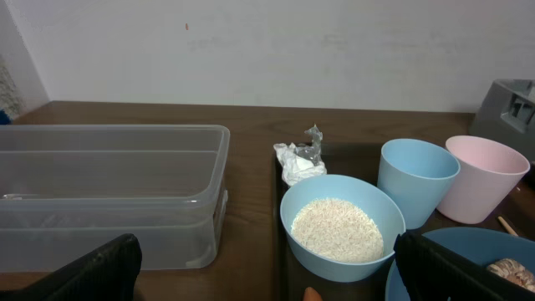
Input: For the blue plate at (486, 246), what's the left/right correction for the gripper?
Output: 198 millimeters right
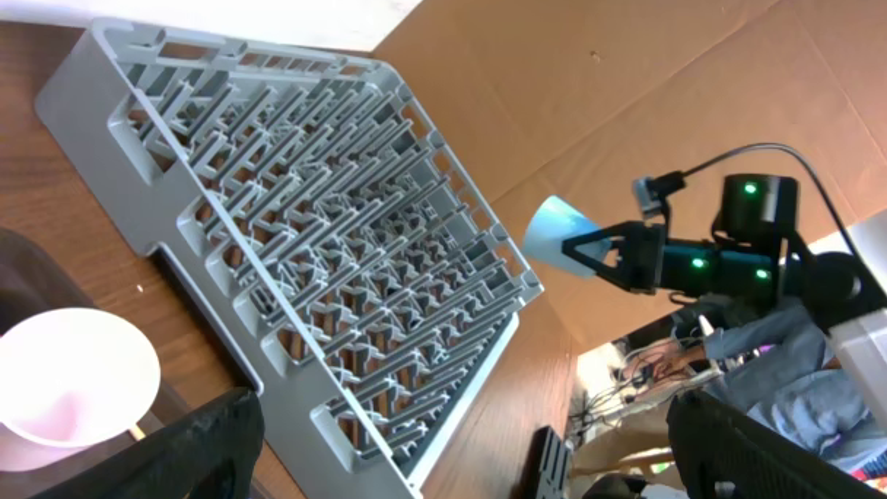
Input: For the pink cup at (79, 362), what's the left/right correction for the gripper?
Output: 234 millimeters left
